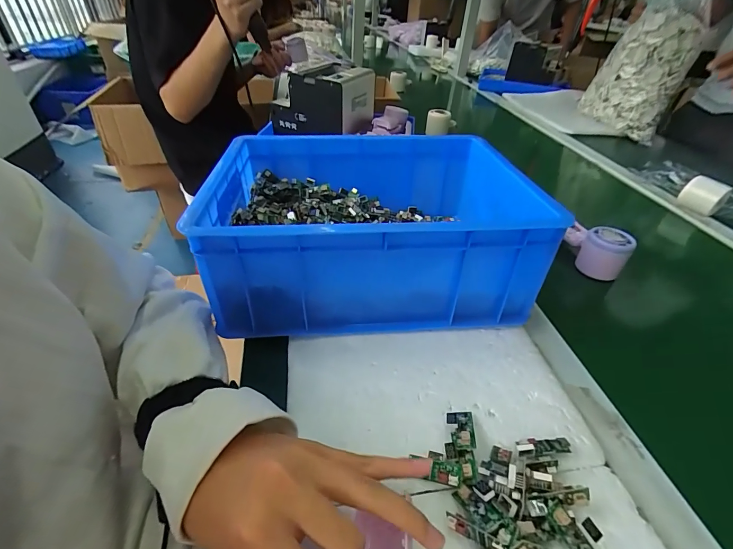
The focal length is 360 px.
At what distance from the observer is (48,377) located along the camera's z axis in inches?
8.13

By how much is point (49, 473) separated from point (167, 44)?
827mm

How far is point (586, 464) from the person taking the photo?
0.910 ft

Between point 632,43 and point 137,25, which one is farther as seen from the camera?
point 632,43

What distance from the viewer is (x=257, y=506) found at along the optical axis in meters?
0.17

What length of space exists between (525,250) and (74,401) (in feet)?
1.16

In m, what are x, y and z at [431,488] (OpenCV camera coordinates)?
(0.048, 0.157, 0.263)

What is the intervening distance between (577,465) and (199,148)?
943mm

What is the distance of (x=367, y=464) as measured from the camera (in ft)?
0.73

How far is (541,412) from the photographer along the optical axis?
308mm

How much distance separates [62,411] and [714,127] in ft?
4.84

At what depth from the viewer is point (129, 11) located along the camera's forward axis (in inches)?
29.68

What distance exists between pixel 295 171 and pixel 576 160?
0.92 m

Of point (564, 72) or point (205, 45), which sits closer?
point (205, 45)

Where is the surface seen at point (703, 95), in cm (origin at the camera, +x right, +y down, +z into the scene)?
(102.2, -54.2, 108.7)

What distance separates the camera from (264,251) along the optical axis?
0.30 metres

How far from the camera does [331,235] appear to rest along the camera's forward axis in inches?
11.48

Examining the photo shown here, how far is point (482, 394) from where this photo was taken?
321mm

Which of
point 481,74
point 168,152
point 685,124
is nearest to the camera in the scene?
point 168,152

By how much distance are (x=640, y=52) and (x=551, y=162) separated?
18.82 inches

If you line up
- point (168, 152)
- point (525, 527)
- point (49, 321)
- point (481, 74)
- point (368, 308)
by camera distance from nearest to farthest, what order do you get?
point (49, 321) < point (525, 527) < point (368, 308) < point (168, 152) < point (481, 74)

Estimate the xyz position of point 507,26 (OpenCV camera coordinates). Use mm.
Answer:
(522, -922, 1331)

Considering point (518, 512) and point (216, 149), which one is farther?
point (216, 149)
